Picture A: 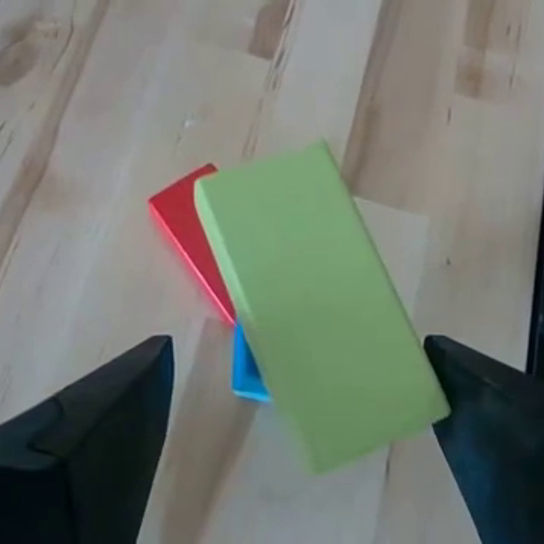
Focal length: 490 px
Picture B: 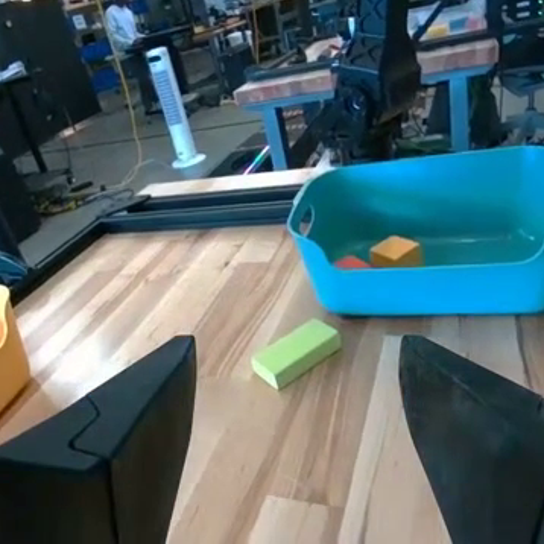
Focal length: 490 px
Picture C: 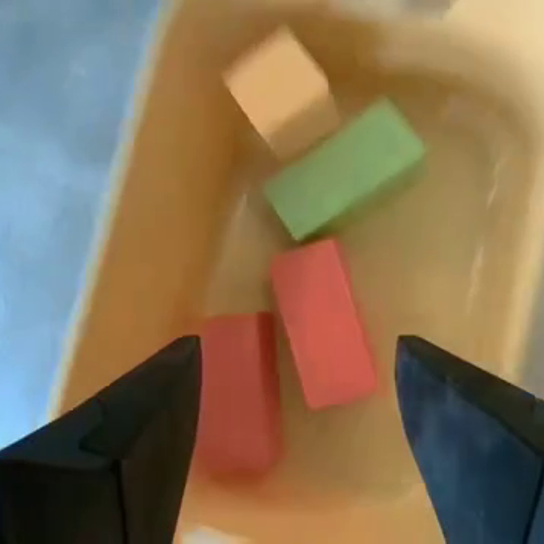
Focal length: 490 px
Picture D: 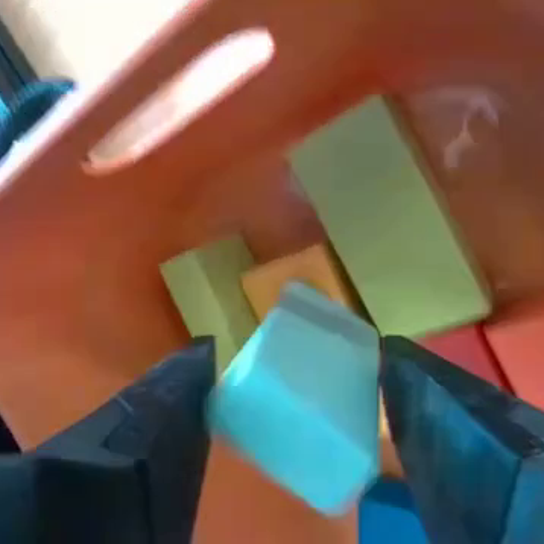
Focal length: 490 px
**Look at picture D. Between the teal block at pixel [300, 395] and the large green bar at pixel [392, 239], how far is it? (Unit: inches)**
2.4

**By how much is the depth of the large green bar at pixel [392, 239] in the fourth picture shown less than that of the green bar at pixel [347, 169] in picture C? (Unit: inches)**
2.4

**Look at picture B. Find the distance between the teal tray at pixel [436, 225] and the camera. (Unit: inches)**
17.9

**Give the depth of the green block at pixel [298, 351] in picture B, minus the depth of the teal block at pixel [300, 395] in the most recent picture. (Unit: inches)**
10.5

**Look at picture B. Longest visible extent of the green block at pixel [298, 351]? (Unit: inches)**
2.5

